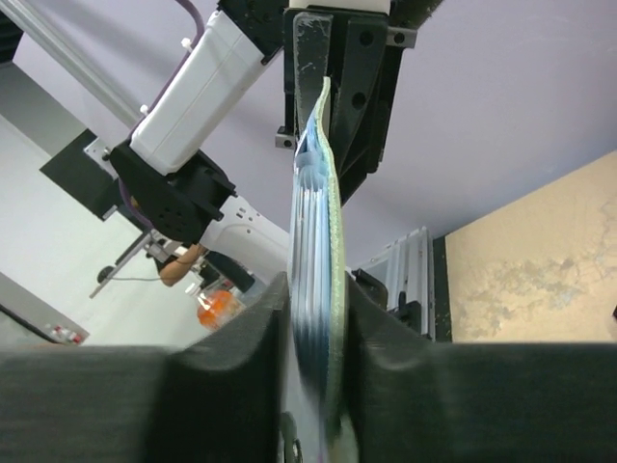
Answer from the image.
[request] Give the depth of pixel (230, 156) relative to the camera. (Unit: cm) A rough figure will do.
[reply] 76 centimetres.
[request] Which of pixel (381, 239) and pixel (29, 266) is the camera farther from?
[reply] Pixel (29, 266).
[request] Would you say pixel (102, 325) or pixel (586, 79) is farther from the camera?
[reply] Pixel (102, 325).
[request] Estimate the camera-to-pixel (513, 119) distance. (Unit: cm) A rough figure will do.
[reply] 59 centimetres.
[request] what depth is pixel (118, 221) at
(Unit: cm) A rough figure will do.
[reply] 288 centimetres.
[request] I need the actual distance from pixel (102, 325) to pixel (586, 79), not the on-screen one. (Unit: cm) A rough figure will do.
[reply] 287 centimetres.
